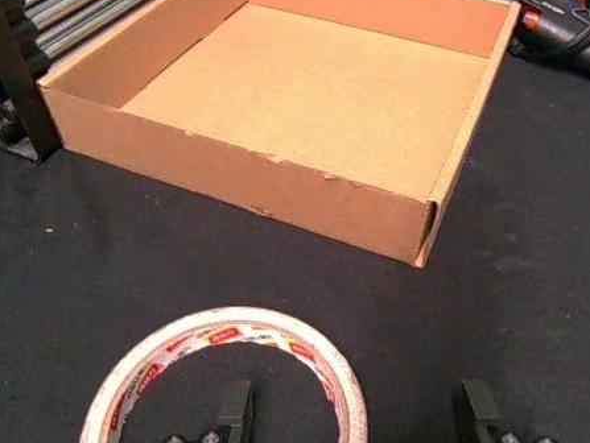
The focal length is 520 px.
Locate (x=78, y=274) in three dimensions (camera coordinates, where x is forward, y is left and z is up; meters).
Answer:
(0.227, 0.091, -0.023)

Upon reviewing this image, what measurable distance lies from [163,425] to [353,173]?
0.15 metres

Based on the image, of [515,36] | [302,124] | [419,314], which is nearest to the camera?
[419,314]

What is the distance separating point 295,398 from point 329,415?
0.01 meters

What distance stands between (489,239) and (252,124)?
143 mm

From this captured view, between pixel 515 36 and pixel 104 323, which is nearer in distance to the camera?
pixel 104 323

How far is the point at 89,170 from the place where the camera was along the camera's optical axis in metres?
0.28

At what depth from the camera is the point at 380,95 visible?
313 millimetres

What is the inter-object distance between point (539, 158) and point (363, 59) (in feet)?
0.44

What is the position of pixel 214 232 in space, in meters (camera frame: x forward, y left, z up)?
(0.242, 0.036, -0.005)

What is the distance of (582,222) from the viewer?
0.24m

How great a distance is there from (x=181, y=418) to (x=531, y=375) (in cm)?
12.8

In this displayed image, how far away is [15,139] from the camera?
0.930 ft

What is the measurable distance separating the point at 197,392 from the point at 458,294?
0.364 feet

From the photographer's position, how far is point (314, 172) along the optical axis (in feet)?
0.69

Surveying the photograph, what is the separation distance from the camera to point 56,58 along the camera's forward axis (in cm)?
27.4

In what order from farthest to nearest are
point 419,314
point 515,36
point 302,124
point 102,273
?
point 515,36, point 302,124, point 102,273, point 419,314

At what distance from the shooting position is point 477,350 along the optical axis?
0.636 ft

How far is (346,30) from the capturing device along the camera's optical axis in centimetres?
37.2

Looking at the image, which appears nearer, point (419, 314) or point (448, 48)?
point (419, 314)

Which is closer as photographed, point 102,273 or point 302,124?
point 102,273

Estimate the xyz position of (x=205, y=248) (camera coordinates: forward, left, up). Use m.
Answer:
(0.235, 0.039, -0.012)

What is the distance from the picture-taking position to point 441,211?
0.713ft
